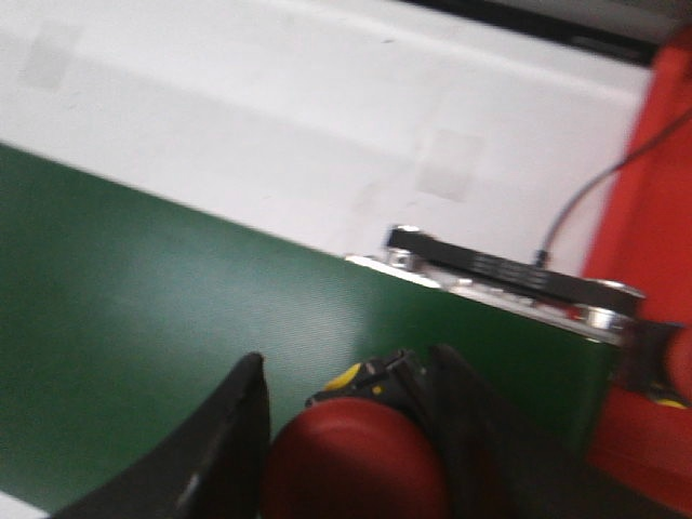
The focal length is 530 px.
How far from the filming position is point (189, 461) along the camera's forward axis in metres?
0.074

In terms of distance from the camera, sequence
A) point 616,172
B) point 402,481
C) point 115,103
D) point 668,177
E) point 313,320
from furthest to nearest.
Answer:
point 115,103 → point 668,177 → point 616,172 → point 313,320 → point 402,481

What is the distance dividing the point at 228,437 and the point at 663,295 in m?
0.280

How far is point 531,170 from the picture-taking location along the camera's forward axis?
30.8cm

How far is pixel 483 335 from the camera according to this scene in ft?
0.752

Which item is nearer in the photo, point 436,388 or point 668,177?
point 436,388

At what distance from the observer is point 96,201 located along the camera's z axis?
0.259 meters

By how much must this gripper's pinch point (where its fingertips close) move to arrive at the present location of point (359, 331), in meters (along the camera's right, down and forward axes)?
(0.005, 0.005, 0.119)

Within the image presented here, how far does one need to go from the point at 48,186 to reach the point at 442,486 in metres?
0.243

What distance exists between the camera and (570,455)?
0.073 m

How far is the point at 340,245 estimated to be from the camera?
31.4 cm

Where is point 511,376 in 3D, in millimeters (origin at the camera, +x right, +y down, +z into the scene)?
(71, 55, 226)

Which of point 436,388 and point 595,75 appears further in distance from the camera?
point 595,75

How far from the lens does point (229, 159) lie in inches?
13.01

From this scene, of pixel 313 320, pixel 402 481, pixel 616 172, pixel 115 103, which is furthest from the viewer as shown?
pixel 115 103

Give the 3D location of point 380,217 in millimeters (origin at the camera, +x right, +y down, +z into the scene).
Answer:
(22, -17, 314)

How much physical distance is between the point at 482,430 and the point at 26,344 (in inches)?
9.55

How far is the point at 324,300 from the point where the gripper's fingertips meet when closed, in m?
0.124

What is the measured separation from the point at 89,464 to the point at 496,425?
22.1 cm

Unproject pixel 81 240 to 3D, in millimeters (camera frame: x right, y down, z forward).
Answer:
(-125, -3, 257)

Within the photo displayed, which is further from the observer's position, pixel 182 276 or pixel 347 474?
pixel 182 276

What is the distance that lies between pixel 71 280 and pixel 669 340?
273 millimetres

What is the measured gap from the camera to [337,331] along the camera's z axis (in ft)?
0.778

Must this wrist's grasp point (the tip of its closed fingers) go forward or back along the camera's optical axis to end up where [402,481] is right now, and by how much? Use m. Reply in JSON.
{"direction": "back", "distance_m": 0.022}

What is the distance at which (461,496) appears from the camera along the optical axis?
0.091 meters

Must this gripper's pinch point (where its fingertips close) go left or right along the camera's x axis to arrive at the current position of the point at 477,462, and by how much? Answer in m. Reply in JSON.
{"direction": "right", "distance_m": 0.017}

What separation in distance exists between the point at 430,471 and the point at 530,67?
283 millimetres
